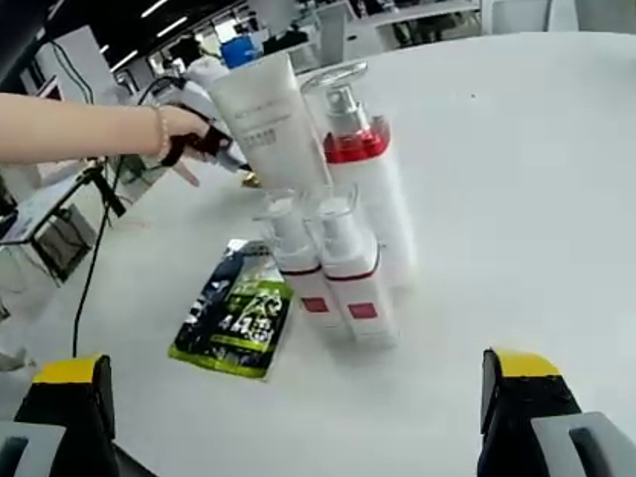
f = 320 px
From this vantage point, how far off is point (465, 381)? (Unit: centimeters) Roughly is fine.
The photo places point (465, 381) at a depth of 17 cm.
How far back from the lens is point (555, 261)? (Unit: centimeters) Roughly is fine.
From where the picture was taken, point (555, 261) is about 21 cm away.
Point (93, 140) is how far from the camera? (Unit: centimeters) Roughly is fine.
From where the picture was taken, point (93, 140) is about 26 cm away.
Ranking point (189, 28) and point (176, 276) by distance from the camera, which comes out farther?
In this photo, of point (189, 28) and point (176, 276), the more distant one is point (189, 28).
How much distance separates the camera from point (174, 220)? (Unit: centimeters) Roughly is fine.
In camera coordinates, point (174, 220) has a depth of 50 cm.
Tell me the distance between point (465, 381) and point (176, 276). (Unit: centimeters) Roughly is fine.
In the real scene, point (465, 381) and point (176, 276) are separated by 34 cm, point to point.
Say the depth of point (342, 275). (Unit: centimeters) Roughly is fine.
From the lens, point (342, 275) is about 17 cm away.
